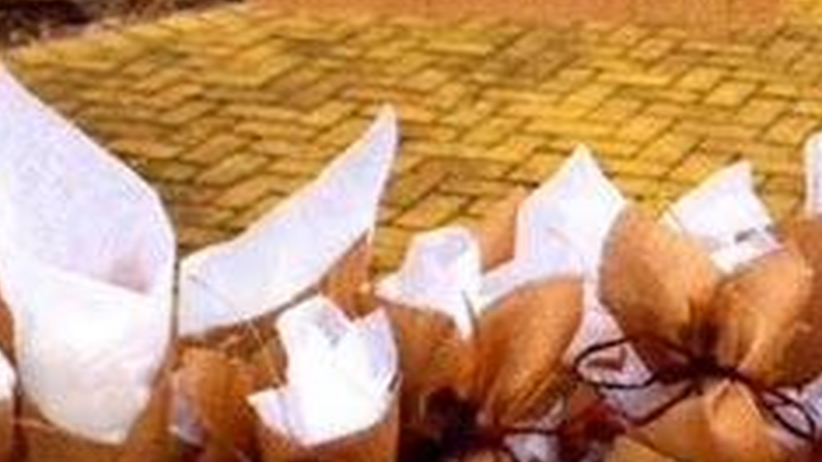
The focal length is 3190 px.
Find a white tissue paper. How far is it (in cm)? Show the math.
Location: (71, 260)
Edge pixels: (5, 68), (127, 432)
Apparent size = √((127 - 5)² + (432 - 68)²) = 384 px
True size ≈ 11.5 cm
Distance = focal length × true size / apparent size = 3190 × 11.5 / 384 = 95.5 cm
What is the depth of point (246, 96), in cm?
108.7
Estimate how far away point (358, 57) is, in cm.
110.5
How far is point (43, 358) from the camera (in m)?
0.920
